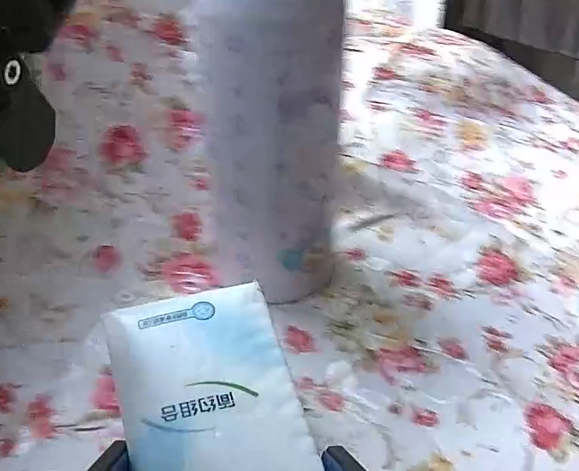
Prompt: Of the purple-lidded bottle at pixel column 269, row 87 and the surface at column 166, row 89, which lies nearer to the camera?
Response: purple-lidded bottle at pixel column 269, row 87

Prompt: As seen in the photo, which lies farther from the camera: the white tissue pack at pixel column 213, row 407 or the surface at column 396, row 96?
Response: surface at column 396, row 96

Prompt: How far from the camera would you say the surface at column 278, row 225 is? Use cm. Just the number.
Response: 22.3

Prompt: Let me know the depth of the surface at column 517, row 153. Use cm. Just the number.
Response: 35.7

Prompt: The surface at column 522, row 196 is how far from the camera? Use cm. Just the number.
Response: 33.9

